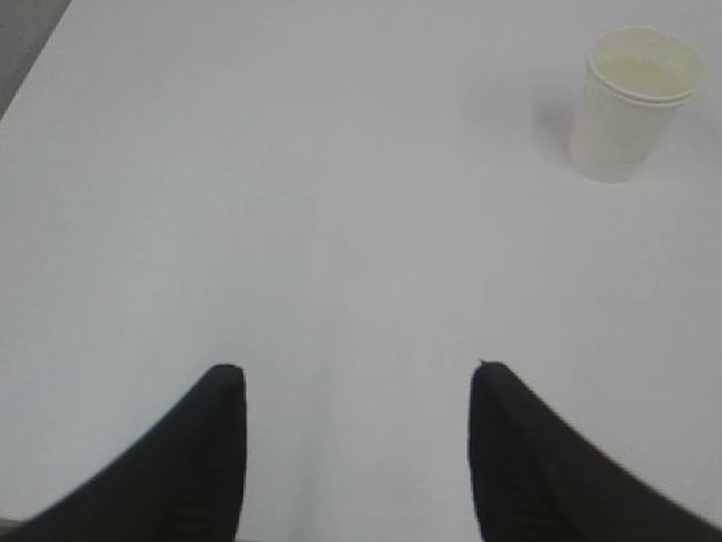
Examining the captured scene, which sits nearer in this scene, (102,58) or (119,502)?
(119,502)

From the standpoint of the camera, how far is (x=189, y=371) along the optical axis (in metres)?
0.378

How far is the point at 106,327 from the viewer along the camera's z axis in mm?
392

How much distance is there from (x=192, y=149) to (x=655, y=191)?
1.069 ft

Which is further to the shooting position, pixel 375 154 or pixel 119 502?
pixel 375 154

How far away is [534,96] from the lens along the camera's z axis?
51.6 centimetres

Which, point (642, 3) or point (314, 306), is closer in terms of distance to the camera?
point (314, 306)

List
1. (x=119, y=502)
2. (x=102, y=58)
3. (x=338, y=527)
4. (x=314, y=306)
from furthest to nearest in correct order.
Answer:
(x=102, y=58), (x=314, y=306), (x=338, y=527), (x=119, y=502)

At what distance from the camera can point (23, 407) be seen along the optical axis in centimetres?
36.4

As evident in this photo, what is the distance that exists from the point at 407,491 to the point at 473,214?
0.190 metres

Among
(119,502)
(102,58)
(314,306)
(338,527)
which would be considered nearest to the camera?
(119,502)

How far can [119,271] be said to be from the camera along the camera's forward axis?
0.415 m

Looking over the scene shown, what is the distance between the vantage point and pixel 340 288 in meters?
0.411

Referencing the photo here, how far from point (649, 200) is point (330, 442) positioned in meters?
0.272

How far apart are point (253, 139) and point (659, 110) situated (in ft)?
0.888

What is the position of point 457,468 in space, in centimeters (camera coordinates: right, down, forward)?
(5.0, 10.1, 35.0)

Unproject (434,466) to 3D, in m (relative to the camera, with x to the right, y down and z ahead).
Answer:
(0.038, 0.101, 0.351)

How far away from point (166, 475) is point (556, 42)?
54.8cm

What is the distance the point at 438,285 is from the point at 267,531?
0.172 metres

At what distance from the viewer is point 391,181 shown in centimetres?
46.3

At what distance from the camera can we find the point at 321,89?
1.691ft

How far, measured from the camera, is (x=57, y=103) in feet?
1.642

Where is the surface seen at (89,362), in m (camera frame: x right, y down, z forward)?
(-0.154, 0.052, 0.379)
